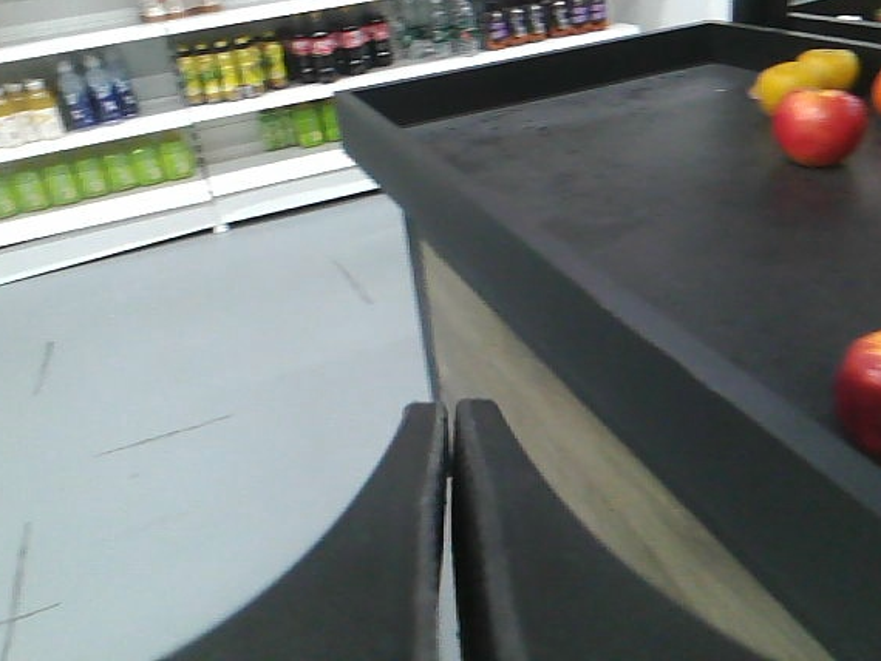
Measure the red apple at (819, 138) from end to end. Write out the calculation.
Real size ≈ 8.6 cm
Edges: (819, 90), (819, 166)
Size in pixels = 166 - 90 = 76 px
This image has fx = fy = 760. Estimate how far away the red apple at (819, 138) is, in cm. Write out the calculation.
Distance = focal length * real size / size in pixels = 760 * 8.6 / 76 = 86.0 cm
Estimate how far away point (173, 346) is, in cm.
207.0
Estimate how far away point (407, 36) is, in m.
3.073
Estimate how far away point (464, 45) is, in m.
2.985
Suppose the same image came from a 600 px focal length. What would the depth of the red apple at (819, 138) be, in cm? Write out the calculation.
Distance = focal length * real size / size in pixels = 600 * 8.6 / 76 = 67.9 cm
